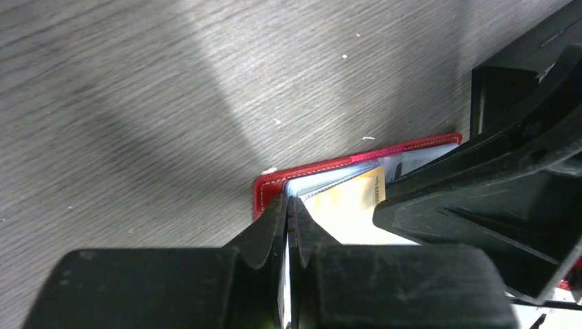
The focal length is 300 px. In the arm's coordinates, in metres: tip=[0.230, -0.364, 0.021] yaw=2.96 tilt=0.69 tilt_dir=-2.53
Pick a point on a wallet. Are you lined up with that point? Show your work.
Wallet: pixel (302, 181)
Where the gripper would land if lowered straight down: (278, 196)
Offset right in the picture ≈ 0.012 m
Offset up in the picture ≈ 0.008 m
Picture right, in the arm's axes = (cos(yaw), sin(yaw)) = (cos(2.96), sin(2.96)) = (-0.984, 0.181)
Picture up, in the arm's axes = (-sin(yaw), cos(yaw)) = (-0.181, -0.984)
Move = offset right × picture right + offset up × picture up = 0.012 × (-0.984, 0.181) + 0.008 × (-0.181, -0.984) = (-0.013, -0.006) m
New position = tip + move = (0.230, -0.364) + (-0.013, -0.006) = (0.217, -0.370) m
Distance to move = √((-0.013)² + (-0.006)²) = 0.014 m
Lined up (within 0.02 m)? 0.014 < 0.02, so yes
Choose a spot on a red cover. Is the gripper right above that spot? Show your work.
Red cover: pixel (270, 183)
Where the gripper would land if lowered straight down: (278, 196)
Offset right in the picture ≈ -0.006 m
Offset up in the picture ≈ 0.010 m
Picture right, in the arm's axes = (cos(yaw), sin(yaw)) = (cos(2.96), sin(2.96)) = (-0.984, 0.181)
Picture up, in the arm's axes = (-sin(yaw), cos(yaw)) = (-0.181, -0.984)
Move = offset right × picture right + offset up × picture up = -0.006 × (-0.984, 0.181) + 0.010 × (-0.181, -0.984) = (0.004, -0.011) m
New position = tip + move = (0.230, -0.364) + (0.004, -0.011) = (0.234, -0.375) m
Distance to move = √(0.004² + (-0.011)²) = 0.012 m
Lined up (within 0.02 m)? 0.012 < 0.02, so yes
